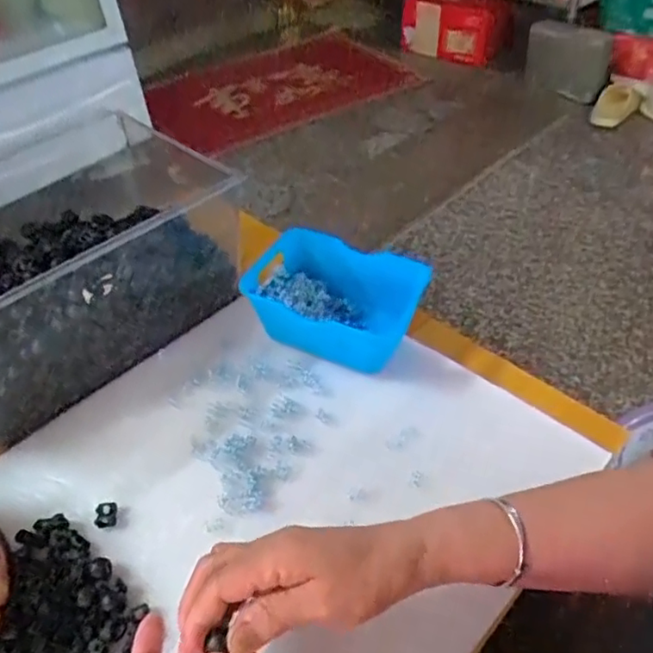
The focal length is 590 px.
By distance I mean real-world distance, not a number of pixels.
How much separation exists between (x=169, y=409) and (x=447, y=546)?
0.289 metres

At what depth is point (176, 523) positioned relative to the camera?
17.69 inches

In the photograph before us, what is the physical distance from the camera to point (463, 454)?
477 mm

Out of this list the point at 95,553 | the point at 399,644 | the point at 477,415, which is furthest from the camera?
the point at 477,415

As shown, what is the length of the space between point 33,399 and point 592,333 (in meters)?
1.086

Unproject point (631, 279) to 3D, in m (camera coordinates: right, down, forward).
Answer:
(0.682, -0.105, 1.312)

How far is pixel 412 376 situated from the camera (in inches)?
21.16

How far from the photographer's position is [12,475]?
48.6 cm

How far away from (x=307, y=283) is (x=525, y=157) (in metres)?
1.188

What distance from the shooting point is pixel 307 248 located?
0.582 metres

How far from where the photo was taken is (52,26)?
1610 millimetres

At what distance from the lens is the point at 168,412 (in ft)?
1.737

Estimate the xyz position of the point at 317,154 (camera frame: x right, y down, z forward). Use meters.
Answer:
(-0.021, -0.428, 1.514)

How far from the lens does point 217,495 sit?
461mm

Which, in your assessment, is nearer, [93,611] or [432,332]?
[93,611]

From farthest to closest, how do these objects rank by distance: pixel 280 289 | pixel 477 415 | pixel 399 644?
pixel 280 289 > pixel 477 415 > pixel 399 644

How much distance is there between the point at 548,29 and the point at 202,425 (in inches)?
55.19

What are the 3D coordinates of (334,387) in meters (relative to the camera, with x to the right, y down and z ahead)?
(0.008, 0.055, 0.534)

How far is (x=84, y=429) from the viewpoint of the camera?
51.6 cm

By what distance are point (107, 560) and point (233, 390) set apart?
179 millimetres

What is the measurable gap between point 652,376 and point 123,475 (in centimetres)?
103.5

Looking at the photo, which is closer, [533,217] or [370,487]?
[370,487]

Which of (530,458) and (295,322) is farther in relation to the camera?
(295,322)
